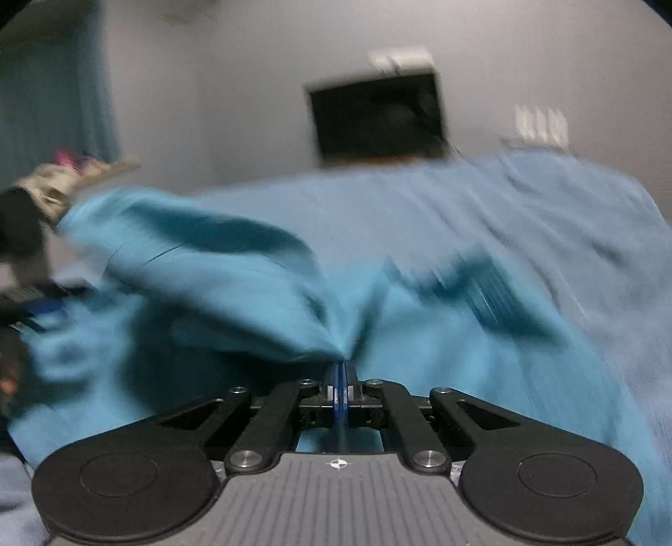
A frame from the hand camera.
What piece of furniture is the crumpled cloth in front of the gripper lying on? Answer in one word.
Bed
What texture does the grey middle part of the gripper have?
Fine parallel ridges
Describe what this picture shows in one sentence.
A black and grey gripper is in front of a crumpled teal cloth on a blue-covered bed, with a dark screen-like object and a pale wall blurred in the background.
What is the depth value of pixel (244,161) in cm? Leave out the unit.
231
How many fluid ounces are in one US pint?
16 fluid ounces
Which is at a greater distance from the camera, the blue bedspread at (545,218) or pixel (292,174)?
pixel (292,174)
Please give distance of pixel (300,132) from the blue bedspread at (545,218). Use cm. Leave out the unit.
200
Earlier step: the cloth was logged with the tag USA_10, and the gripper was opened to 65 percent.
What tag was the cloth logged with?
The cloth was logged with the tag USA_10.
